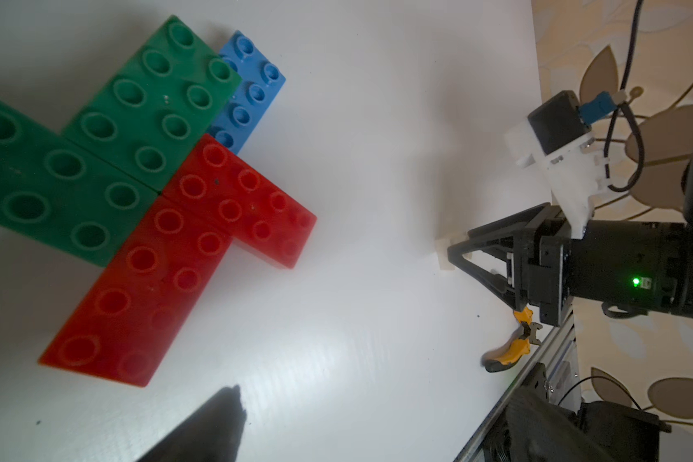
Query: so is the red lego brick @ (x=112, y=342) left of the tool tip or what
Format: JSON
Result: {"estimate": true}
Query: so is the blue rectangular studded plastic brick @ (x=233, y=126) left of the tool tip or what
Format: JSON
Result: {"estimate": true}
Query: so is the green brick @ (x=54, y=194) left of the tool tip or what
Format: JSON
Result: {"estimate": true}
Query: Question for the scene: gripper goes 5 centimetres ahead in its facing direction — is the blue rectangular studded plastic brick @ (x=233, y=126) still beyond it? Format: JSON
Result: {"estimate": true}
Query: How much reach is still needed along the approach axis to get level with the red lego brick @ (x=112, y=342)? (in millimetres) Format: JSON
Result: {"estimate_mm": 11}
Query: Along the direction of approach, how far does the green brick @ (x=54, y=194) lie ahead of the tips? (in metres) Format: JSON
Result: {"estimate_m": 0.025}
